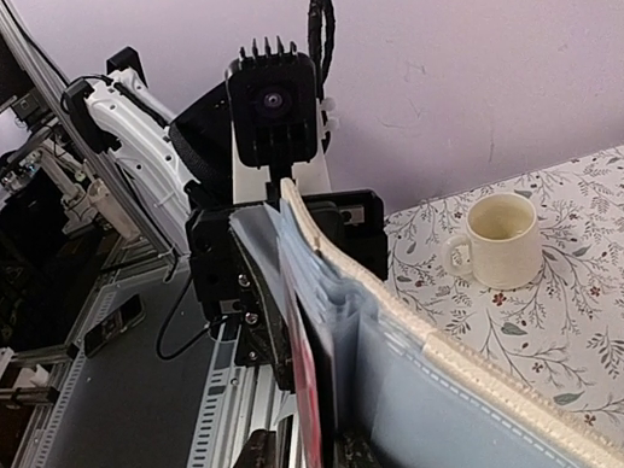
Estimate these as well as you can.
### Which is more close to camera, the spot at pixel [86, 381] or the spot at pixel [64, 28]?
The spot at pixel [64, 28]

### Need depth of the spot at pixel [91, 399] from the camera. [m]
0.629 m

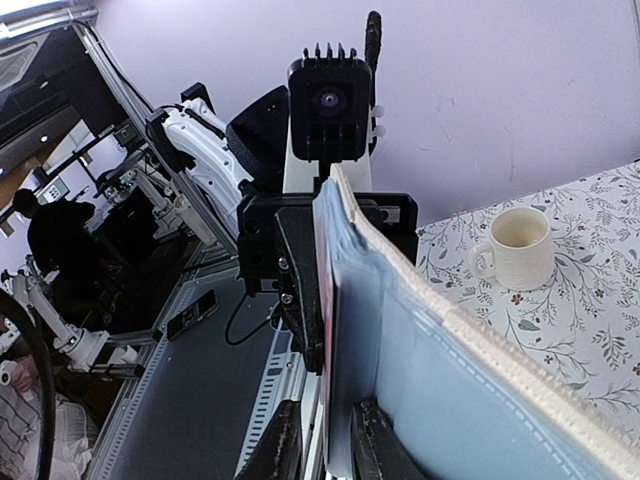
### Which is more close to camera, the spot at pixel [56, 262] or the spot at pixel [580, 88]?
The spot at pixel [580, 88]

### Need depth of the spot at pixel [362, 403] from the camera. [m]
0.080 m

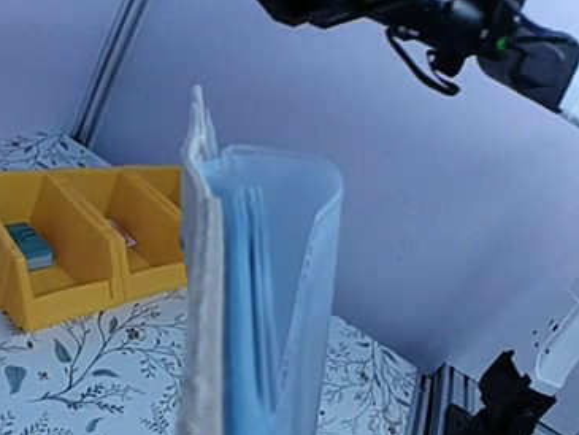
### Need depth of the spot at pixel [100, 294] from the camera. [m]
0.507 m

